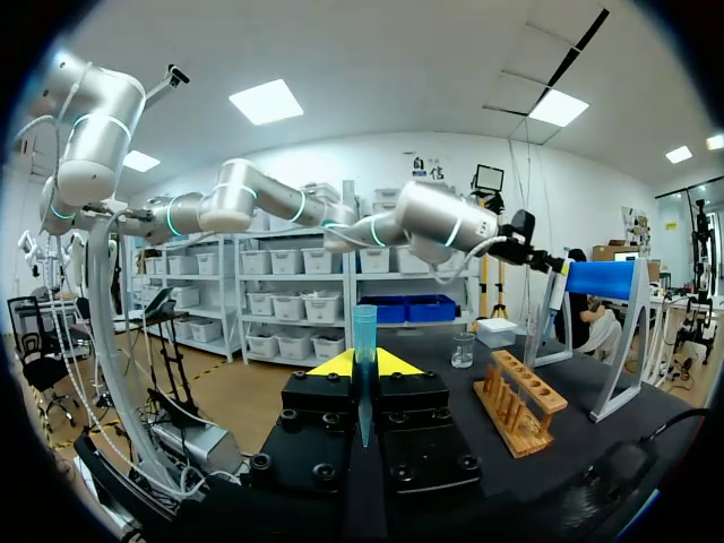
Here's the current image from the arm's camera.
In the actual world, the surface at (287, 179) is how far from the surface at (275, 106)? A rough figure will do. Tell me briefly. The surface at (287, 179) and the surface at (275, 106) sit about 3 feet from each other.
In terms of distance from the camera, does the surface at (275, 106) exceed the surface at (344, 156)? No
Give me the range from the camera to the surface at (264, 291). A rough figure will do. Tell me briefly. Measured from the camera, the surface at (264, 291) is 9 feet away.
